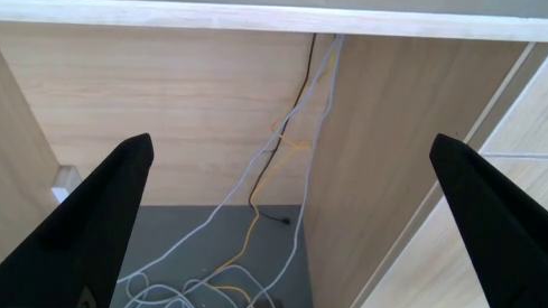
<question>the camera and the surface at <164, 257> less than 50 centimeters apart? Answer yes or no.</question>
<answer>No</answer>
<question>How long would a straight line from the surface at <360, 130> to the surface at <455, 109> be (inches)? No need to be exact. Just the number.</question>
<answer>11</answer>
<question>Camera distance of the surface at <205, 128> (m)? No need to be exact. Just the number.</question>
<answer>0.96</answer>
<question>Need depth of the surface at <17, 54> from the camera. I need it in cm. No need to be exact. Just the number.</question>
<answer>78</answer>
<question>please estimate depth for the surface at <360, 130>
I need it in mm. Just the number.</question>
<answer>687</answer>
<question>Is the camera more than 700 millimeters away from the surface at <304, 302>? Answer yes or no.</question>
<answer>Yes</answer>
